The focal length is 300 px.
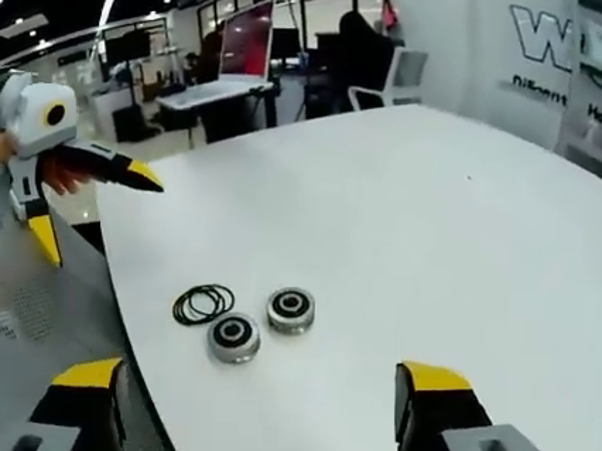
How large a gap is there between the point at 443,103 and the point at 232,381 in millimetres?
2118

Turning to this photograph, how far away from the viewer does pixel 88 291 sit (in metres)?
0.25

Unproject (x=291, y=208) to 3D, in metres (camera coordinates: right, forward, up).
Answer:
(-0.012, 0.405, 0.023)

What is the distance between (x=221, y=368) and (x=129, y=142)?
355.9 cm

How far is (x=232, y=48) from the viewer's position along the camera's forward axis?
0.80 m

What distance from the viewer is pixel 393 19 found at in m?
1.84

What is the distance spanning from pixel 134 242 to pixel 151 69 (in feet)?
13.61

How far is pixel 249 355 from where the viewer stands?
8.33 inches

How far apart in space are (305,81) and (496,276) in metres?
2.00

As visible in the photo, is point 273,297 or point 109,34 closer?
point 273,297

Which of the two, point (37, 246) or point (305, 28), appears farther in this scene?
point (305, 28)

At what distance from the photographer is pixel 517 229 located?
1.175 ft

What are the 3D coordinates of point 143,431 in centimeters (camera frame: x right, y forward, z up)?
(-10.7, 15.6, -15.2)

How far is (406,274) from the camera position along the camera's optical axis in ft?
0.97

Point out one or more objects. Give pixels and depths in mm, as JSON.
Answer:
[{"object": "wheels", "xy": [232, 338], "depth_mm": 212}]

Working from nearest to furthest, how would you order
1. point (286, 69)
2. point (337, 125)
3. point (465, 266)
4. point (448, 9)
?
point (465, 266) → point (337, 125) → point (448, 9) → point (286, 69)

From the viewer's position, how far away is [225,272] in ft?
0.99

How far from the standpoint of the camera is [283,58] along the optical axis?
2.41 meters
